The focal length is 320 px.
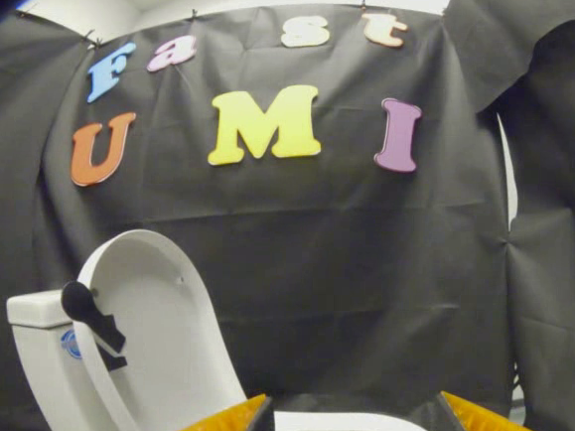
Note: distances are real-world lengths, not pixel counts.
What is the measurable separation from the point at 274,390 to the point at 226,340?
298 mm

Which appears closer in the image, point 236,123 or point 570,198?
point 570,198

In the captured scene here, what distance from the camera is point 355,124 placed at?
108.5cm

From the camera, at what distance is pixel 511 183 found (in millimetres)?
853

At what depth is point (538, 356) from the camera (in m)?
0.56

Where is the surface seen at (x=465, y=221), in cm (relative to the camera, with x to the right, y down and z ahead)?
(58.7, 0.5, 95.6)

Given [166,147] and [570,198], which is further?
[166,147]

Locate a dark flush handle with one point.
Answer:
(92, 316)

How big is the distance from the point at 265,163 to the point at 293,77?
15.92 inches

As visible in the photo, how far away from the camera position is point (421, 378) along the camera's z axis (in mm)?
963

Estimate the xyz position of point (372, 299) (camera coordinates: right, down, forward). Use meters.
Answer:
(0.296, 0.335, 1.054)

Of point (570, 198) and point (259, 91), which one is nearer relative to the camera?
point (570, 198)

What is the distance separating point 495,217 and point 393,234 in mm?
358

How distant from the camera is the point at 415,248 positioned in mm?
1046

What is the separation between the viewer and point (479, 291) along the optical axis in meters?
0.91

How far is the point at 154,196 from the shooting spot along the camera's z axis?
1138mm

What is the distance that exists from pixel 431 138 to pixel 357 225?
45.5 centimetres

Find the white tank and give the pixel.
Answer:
(41,352)

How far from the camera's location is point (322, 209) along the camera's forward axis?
1092 millimetres
